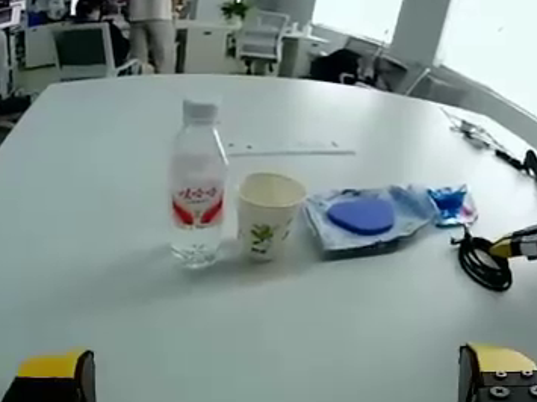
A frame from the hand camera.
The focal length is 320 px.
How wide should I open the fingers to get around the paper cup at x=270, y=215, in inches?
Around 2.4 inches, I'd say.
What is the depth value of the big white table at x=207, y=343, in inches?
It's 10.4 inches away.
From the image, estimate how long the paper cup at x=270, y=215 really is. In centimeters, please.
Best guess, 9.6 centimeters.
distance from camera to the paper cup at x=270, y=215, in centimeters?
I'd say 32.1 centimeters.
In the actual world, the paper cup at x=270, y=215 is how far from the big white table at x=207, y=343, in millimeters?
roughly 138 millimeters
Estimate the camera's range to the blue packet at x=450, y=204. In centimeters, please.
It's 51.3 centimeters away.
